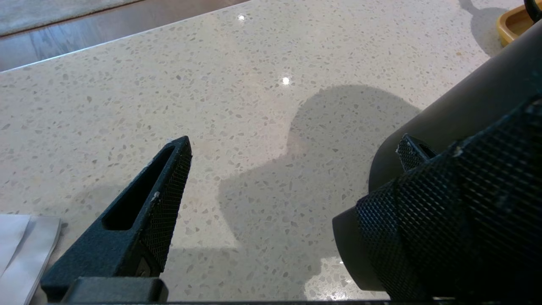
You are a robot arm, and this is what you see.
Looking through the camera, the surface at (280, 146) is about 20.0 centimeters away.
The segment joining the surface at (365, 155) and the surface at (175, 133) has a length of 14.0 centimeters.
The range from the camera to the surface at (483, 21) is 29.1 centimeters.
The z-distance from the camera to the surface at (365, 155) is 20.4 centimeters.
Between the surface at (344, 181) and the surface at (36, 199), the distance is 19.7 centimeters.
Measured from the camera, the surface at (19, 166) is 16.9 centimeters away.
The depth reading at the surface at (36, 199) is 16.3 centimeters.
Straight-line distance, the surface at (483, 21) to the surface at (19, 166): 43.3 centimeters.
